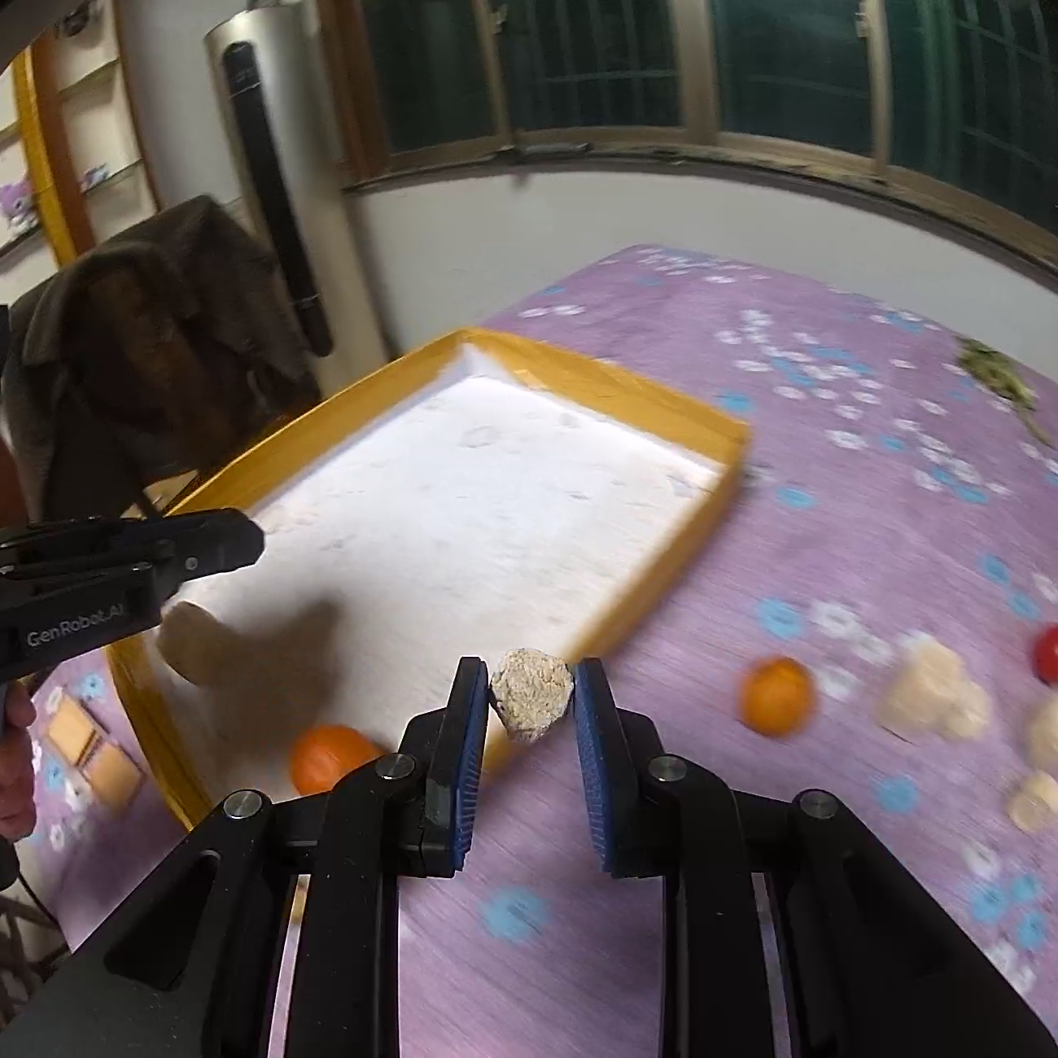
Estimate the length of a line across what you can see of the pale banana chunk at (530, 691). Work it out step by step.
Actual size ≈ 2.3 cm
Endpoints: (513, 739), (545, 652)
Apparent size = √((545 − 513)² + (739 − 652)²) = 93 px
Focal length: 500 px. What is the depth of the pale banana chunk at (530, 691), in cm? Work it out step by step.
Depth = focal length × actual size / apparent size = 500 × 2.3 / 93 = 12.4 cm
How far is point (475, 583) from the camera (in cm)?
24.3
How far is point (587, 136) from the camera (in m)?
1.11
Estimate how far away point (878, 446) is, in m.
0.28
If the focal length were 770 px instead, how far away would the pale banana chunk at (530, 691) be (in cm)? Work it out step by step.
Depth = focal length × actual size / apparent size = 770 × 2.3 / 93 = 19.0 cm
